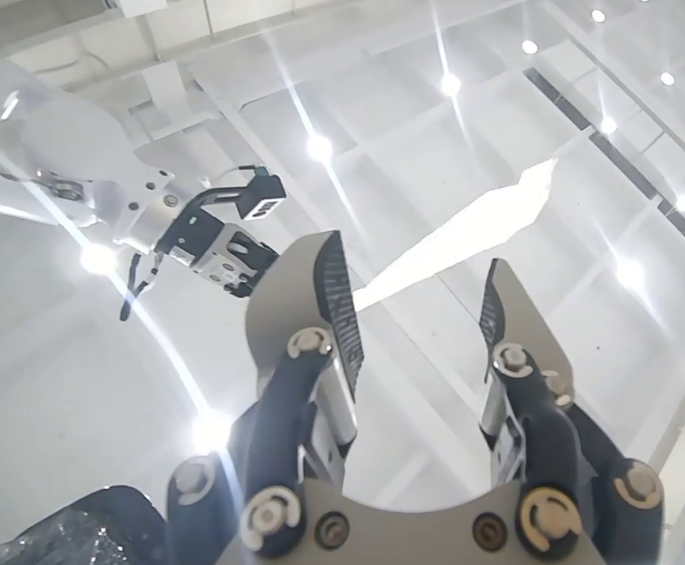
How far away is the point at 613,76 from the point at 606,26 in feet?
3.06

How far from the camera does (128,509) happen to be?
18.20 inches

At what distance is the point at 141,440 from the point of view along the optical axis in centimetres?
267.7

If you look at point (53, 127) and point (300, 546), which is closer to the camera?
point (300, 546)

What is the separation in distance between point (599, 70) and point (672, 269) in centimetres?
268.0

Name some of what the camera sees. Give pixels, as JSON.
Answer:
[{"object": "ceiling lights", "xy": [450, 83]}]

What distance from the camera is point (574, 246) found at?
3669 mm

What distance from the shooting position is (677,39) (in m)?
4.17

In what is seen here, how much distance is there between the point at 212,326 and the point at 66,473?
1.24m

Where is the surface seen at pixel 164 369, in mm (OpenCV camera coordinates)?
(-1207, 597, 2798)

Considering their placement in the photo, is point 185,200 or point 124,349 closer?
point 185,200

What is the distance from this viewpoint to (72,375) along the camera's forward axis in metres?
2.82

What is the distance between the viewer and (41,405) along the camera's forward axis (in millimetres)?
2767

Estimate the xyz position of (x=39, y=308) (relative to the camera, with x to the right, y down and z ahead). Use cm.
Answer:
(-212.6, 18.3, 295.0)

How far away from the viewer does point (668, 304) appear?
3.46 metres

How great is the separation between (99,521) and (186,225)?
0.33 meters

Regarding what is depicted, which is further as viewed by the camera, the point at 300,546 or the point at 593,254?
the point at 593,254

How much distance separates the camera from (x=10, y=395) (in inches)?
109.81
